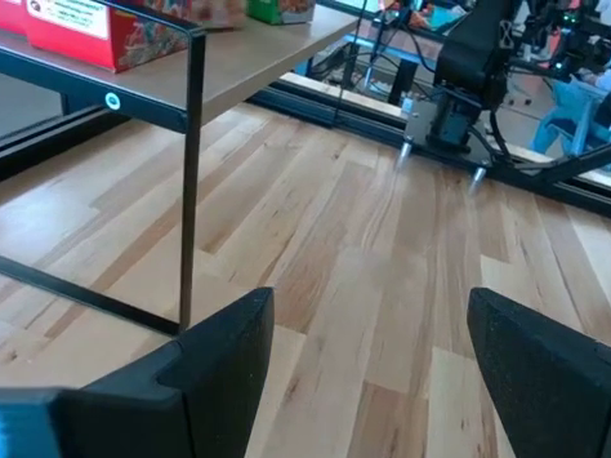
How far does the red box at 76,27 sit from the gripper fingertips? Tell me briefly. Measured at the fingertips, my distance to the red box at 76,27 is 181 mm.
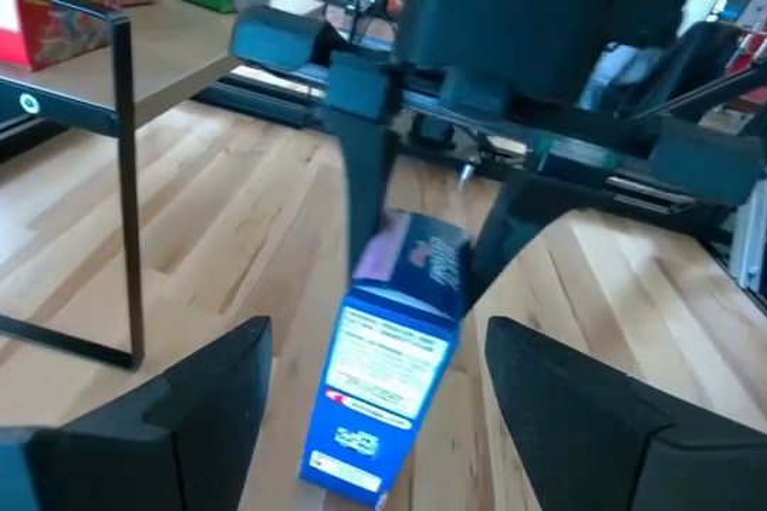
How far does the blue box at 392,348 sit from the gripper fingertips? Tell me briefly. Measured at the fingertips, my distance to the blue box at 392,348 is 59 mm.
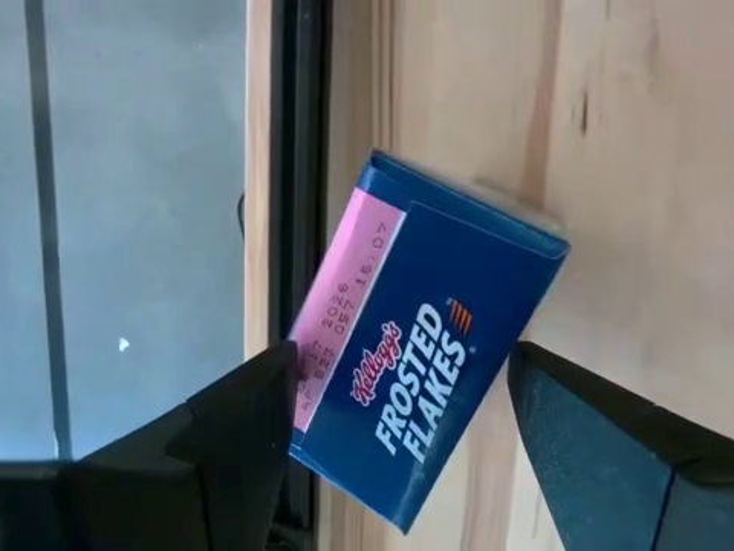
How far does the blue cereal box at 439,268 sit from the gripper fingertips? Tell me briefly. Measured at the fingertips, my distance to the blue cereal box at 439,268 is 24 mm.
